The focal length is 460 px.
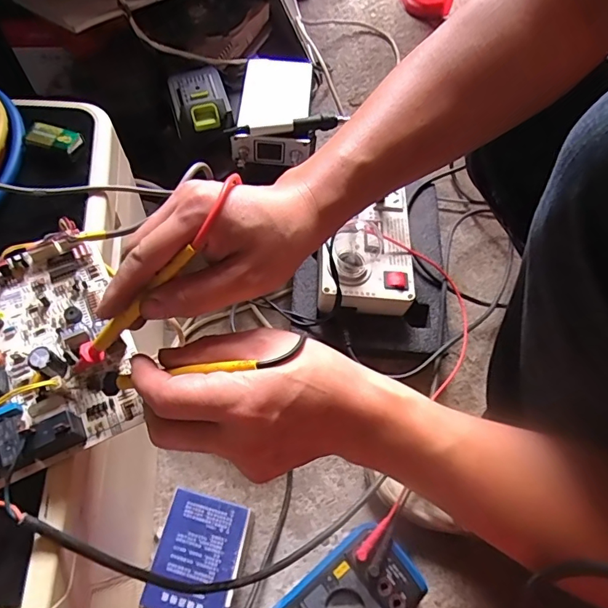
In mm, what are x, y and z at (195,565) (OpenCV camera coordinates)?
(-109, 261, 460)

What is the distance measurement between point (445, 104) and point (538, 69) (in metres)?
0.062

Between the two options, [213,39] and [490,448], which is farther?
[213,39]

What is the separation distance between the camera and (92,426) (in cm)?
29.7

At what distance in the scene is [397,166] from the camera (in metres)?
0.297

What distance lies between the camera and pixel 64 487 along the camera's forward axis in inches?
11.25

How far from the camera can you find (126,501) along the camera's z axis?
20.85 inches

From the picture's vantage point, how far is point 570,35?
11.43 inches

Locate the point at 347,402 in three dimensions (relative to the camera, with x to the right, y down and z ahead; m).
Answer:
(0.024, 0.055, 0.263)

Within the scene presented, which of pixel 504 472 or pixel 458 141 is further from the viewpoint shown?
pixel 458 141

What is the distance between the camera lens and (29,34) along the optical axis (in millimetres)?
744

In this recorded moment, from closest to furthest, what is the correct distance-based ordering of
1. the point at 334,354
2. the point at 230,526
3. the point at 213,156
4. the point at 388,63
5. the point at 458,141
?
the point at 334,354 → the point at 458,141 → the point at 230,526 → the point at 213,156 → the point at 388,63

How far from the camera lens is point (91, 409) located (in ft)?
0.990

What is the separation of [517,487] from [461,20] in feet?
0.919

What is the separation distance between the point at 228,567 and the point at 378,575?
16.3 centimetres

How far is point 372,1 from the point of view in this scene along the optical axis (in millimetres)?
1008

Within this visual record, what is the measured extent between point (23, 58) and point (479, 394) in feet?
3.232

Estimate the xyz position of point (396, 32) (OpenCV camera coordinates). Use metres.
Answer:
(0.189, -0.559, 0.962)

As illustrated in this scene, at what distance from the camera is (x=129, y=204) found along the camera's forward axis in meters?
0.419

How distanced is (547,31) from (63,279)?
1.196 ft

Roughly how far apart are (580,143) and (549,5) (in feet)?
0.431

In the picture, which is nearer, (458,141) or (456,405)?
(458,141)

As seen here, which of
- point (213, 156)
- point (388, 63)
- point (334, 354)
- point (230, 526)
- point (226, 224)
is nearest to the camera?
point (226, 224)
